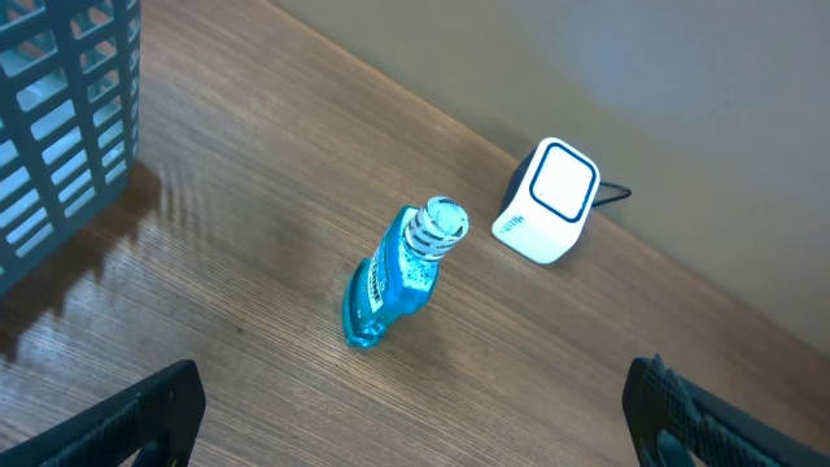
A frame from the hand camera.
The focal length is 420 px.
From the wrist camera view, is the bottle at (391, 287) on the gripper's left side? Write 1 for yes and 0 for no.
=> 1
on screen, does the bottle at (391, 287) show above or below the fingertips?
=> Above.
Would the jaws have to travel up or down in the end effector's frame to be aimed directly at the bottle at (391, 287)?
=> Down.
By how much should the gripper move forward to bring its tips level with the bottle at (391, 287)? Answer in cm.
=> 17.3 cm.
